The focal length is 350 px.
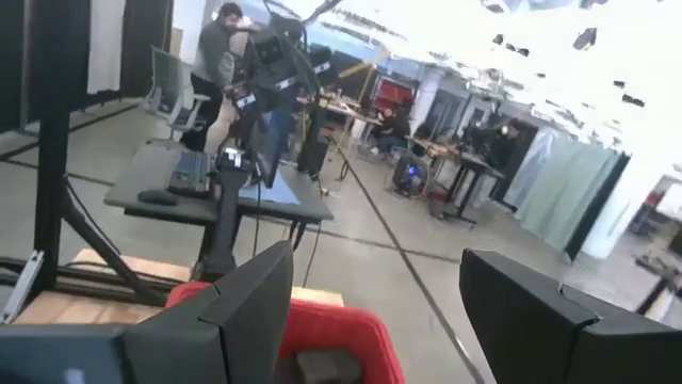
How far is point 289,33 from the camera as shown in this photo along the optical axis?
23.41 inches

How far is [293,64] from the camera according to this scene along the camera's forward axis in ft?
1.894

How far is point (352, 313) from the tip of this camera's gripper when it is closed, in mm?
697

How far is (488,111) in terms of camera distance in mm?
5407

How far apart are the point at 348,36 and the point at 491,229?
12.016 ft

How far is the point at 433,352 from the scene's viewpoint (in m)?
2.355

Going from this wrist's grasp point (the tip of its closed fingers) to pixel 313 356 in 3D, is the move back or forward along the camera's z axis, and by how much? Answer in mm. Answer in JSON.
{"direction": "forward", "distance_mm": 594}

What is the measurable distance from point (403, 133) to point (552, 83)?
2.270 m

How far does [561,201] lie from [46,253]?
6.089 m

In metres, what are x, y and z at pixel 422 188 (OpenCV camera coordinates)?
(1.336, -0.085, 5.695)

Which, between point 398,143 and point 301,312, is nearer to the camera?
point 301,312

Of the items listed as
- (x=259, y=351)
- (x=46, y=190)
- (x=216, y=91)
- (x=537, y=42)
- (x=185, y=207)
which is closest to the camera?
(x=259, y=351)

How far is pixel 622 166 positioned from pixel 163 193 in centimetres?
574.6

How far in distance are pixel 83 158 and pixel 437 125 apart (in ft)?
16.008

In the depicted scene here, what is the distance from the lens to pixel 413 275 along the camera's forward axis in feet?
10.728

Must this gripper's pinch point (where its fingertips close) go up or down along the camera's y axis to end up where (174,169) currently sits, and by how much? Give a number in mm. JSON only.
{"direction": "up", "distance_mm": 115}

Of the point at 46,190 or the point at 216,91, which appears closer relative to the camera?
the point at 46,190

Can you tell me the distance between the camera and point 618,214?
4980mm

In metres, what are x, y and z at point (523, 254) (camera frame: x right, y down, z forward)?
(2.488, 0.831, 4.687)

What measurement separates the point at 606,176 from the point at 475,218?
1851 mm

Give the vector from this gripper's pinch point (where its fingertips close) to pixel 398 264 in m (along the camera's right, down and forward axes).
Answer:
(0.542, 0.669, 3.263)

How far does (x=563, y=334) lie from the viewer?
0.061 metres

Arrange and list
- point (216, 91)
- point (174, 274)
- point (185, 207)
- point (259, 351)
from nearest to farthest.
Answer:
1. point (259, 351)
2. point (174, 274)
3. point (185, 207)
4. point (216, 91)

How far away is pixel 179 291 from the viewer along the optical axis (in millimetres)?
640

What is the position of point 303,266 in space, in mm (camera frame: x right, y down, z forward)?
(-307, 584, 2781)

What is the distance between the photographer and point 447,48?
16.813 feet

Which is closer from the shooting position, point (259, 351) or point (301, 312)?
point (259, 351)
